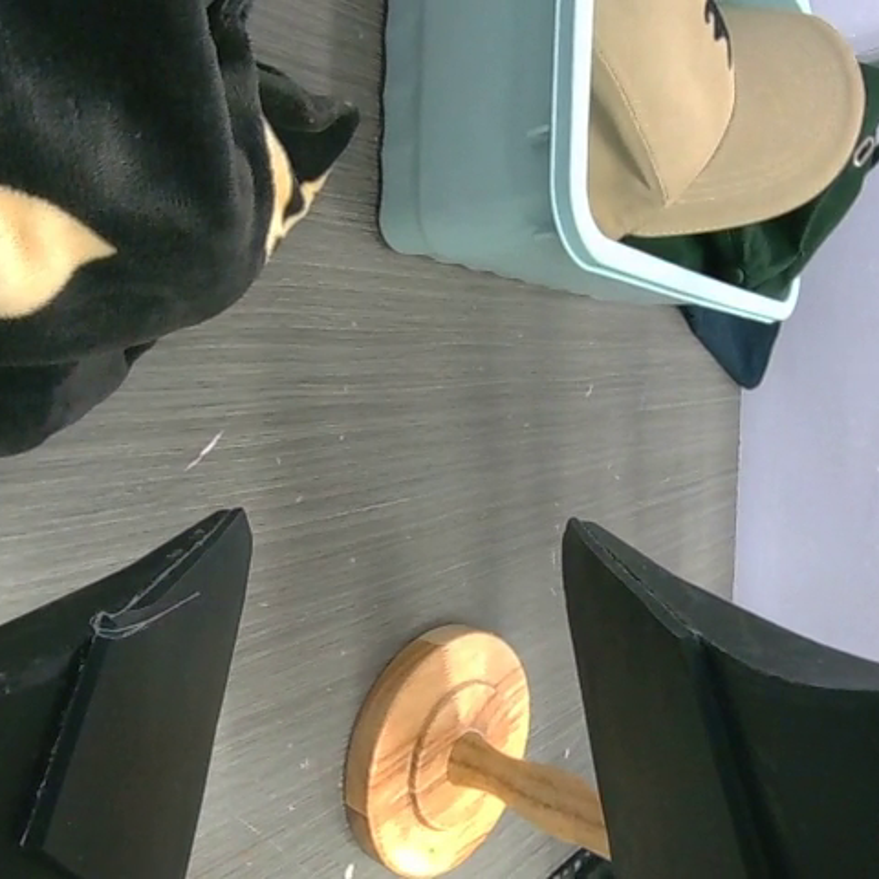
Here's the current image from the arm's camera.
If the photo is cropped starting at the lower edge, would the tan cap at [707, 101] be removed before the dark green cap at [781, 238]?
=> No.
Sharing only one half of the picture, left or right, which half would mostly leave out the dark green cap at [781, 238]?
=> Left.
